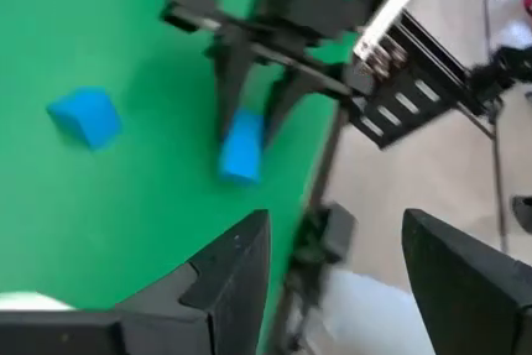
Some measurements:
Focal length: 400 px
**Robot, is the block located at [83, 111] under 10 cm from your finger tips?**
No

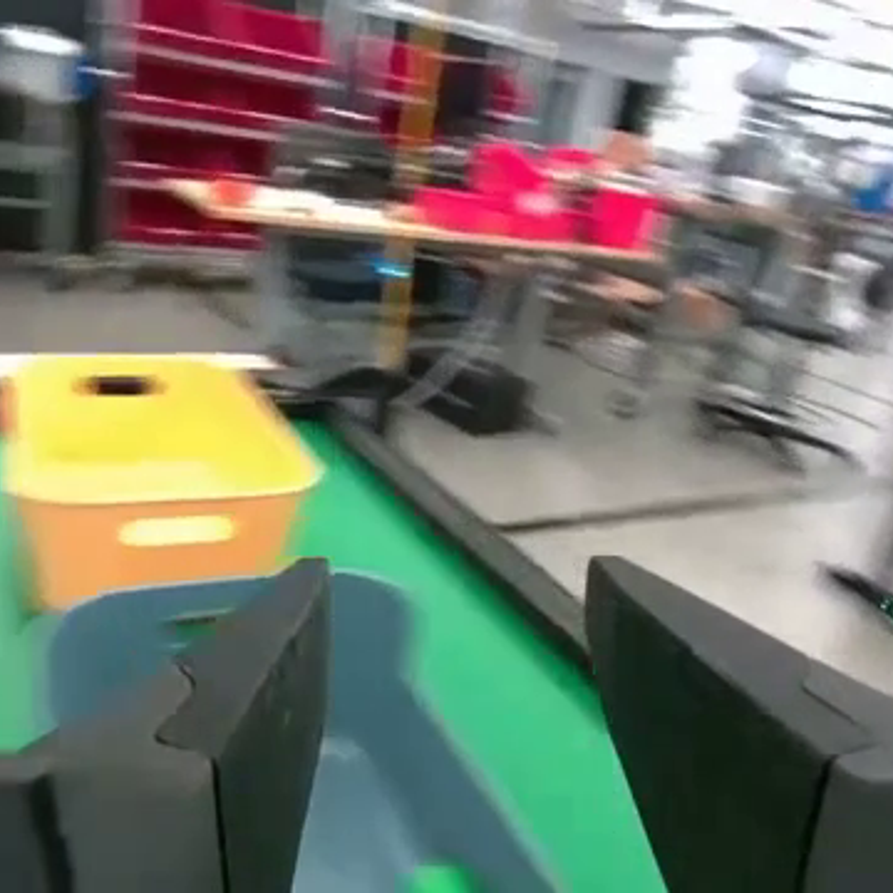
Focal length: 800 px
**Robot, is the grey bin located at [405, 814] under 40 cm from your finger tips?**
Yes

